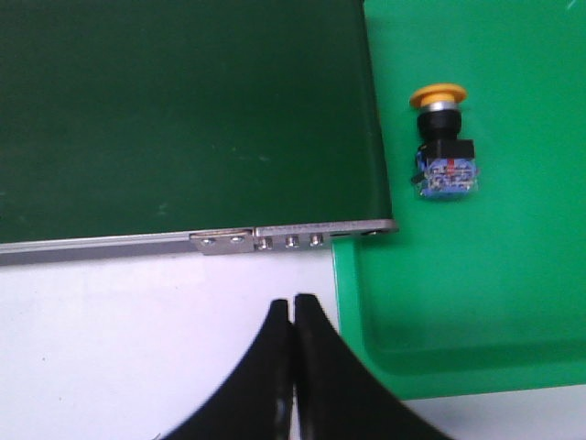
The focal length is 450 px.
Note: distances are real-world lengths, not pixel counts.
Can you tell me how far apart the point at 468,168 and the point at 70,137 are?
0.789 feet

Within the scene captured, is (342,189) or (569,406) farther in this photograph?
(569,406)

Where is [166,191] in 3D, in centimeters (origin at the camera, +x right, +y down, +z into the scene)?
(-6.6, -1.0, 23.9)

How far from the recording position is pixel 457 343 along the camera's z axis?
0.300 metres

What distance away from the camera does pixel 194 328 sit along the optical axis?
290 millimetres

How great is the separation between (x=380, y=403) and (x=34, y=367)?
27.7 centimetres

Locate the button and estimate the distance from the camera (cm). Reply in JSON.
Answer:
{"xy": [441, 141], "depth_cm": 30.1}

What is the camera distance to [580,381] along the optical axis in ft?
0.885

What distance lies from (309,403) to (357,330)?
201mm

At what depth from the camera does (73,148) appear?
239 mm

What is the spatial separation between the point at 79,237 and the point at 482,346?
25.5 cm

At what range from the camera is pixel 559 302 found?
31.1cm

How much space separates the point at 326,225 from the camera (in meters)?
0.241

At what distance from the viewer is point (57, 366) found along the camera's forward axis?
0.278 m

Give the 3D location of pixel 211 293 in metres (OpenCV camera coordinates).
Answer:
(-0.051, 0.055, 0.296)

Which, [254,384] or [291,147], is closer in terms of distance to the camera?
[254,384]

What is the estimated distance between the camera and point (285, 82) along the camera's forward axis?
0.850 feet

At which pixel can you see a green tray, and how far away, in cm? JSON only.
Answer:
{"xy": [476, 303], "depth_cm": 30.6}

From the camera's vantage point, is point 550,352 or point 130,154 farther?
point 550,352
